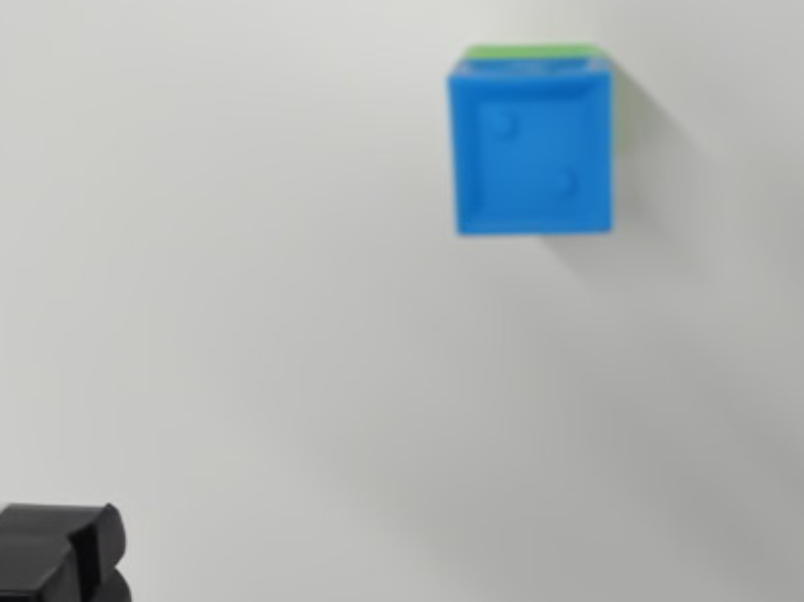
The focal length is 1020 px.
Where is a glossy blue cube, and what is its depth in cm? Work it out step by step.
Position in the image: (530, 106)
Endpoints: (453, 140), (611, 140)
Size in pixels = 611 - 453 = 158 px
Actual size: about 5.2 cm
Distance = focal length * actual size / size in pixels = 1020 * 5.2 / 158 = 33.6 cm
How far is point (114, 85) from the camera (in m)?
0.435
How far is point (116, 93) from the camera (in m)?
0.436
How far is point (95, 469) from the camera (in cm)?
48.4
